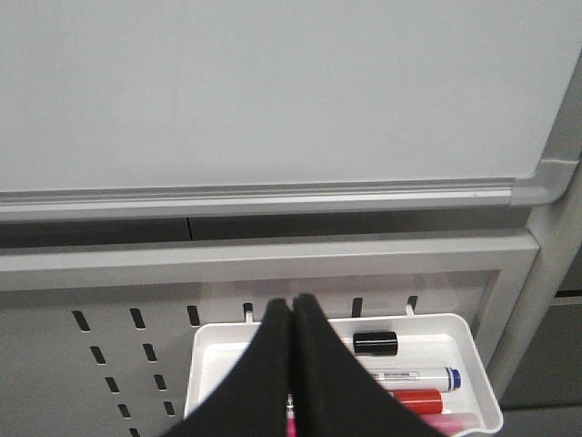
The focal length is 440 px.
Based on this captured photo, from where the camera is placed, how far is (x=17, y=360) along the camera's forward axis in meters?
0.343

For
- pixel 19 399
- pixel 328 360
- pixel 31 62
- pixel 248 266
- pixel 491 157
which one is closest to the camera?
pixel 328 360

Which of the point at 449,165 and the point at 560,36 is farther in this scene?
the point at 449,165

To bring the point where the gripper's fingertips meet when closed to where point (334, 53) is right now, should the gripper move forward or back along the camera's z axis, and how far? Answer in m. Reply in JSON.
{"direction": "forward", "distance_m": 0.087}

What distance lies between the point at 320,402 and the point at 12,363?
1.201ft

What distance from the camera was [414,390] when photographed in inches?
11.88

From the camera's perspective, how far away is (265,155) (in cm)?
23.6

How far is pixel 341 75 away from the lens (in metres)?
0.211

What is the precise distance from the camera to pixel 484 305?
0.327m

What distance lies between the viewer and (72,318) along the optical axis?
0.318m

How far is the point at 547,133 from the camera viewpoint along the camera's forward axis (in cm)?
23.7

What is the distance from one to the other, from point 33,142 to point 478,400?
304 millimetres

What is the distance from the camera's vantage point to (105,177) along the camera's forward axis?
24.0 centimetres

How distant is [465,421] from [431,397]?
0.93 inches

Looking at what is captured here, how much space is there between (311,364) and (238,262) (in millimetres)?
202

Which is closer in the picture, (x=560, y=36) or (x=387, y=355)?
(x=560, y=36)

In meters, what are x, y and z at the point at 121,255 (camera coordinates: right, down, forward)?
(-0.108, 0.029, 0.279)

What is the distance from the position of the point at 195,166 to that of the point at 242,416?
18.6cm

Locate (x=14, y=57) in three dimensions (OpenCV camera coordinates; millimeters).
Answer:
(-124, -67, 198)

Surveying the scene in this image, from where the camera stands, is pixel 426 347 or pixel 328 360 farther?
pixel 426 347

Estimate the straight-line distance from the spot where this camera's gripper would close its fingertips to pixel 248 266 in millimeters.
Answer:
167

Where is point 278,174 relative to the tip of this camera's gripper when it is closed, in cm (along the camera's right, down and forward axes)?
(-0.9, -5.1, 12.7)

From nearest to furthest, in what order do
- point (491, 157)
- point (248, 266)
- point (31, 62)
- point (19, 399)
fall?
point (31, 62)
point (491, 157)
point (248, 266)
point (19, 399)

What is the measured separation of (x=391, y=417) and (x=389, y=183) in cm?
19.8

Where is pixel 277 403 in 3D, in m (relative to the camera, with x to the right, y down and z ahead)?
(-0.003, 0.030, 0.069)

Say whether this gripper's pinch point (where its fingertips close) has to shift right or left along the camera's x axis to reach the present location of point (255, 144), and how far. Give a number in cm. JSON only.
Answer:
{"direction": "left", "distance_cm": 2.1}

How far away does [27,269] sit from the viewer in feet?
0.895
